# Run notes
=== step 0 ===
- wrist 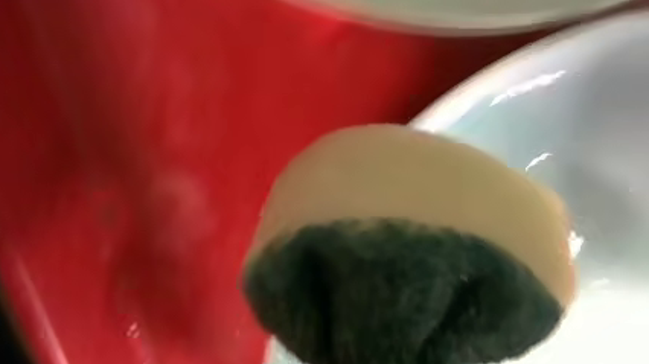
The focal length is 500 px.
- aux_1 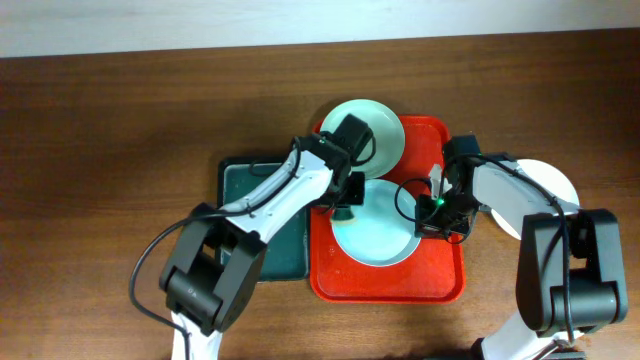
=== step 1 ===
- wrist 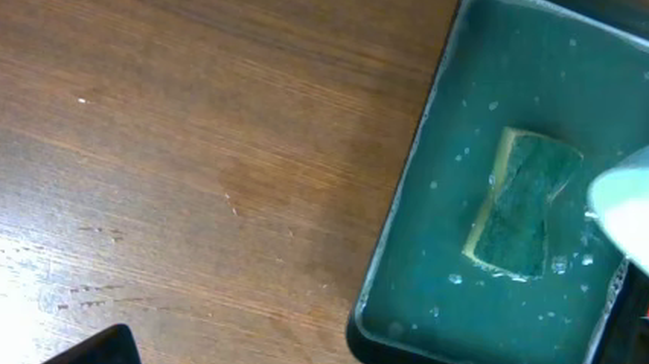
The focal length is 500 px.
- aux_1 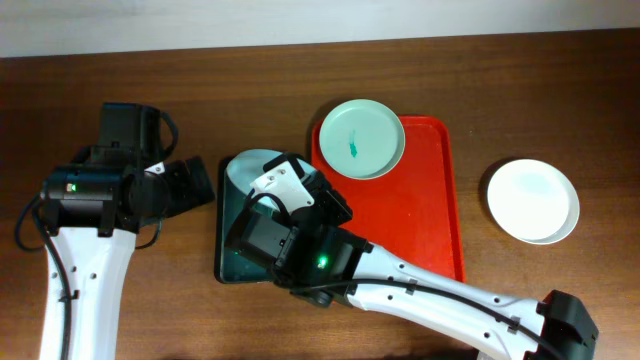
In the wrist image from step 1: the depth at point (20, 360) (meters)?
I'd say 0.37 m.
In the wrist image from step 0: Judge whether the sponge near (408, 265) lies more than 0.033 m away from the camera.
Yes.
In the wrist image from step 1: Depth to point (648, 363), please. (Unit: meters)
0.08 m or so.
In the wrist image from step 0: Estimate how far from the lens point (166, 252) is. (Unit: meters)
It's roughly 0.12 m from the lens.
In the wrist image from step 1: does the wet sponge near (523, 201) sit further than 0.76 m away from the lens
No.
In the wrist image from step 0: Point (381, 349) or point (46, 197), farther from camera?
My answer is point (46, 197).
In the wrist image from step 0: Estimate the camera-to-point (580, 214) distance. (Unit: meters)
It's roughly 0.13 m from the lens.
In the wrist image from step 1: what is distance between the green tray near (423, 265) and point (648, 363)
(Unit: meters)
approx 0.26 m
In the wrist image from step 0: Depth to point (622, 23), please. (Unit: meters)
It's 0.11 m away.
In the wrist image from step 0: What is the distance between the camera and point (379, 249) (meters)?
It's about 0.07 m away.
